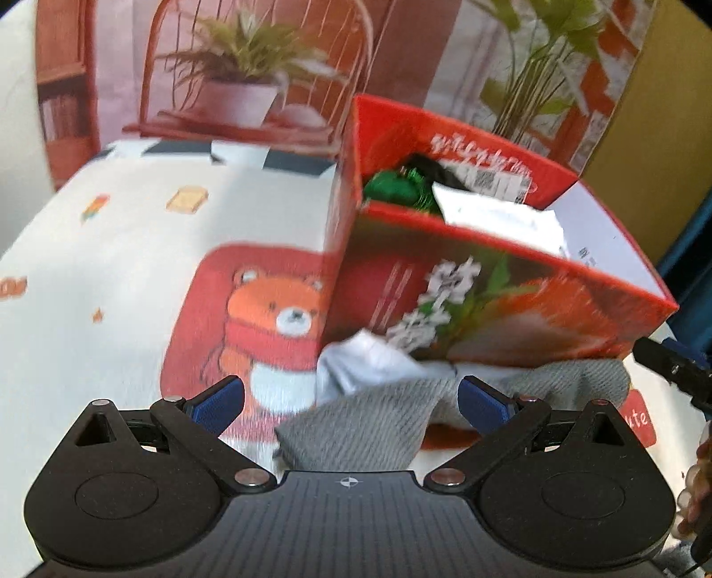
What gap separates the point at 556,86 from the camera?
16.51 inches

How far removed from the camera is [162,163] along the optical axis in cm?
35.0

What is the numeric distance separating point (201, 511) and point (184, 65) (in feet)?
2.021

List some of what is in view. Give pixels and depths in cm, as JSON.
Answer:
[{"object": "red box", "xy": [512, 307], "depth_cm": 17.9}]

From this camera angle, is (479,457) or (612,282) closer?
(479,457)

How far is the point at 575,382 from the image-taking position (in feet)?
0.627

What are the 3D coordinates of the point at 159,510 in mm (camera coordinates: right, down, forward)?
(-35, 38, 43)

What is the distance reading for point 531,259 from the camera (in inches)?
5.99

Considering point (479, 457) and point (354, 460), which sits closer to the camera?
point (479, 457)

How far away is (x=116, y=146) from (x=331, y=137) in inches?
14.39

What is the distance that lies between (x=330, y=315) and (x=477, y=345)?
0.327 ft

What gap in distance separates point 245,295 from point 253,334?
0.036 meters

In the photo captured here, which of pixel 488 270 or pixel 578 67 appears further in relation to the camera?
pixel 578 67

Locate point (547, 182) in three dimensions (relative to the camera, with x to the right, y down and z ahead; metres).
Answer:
(0.233, -0.136, 0.330)

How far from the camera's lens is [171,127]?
489mm

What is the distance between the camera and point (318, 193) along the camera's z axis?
0.361 meters

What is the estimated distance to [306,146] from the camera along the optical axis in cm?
54.6

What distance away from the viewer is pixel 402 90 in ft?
1.535
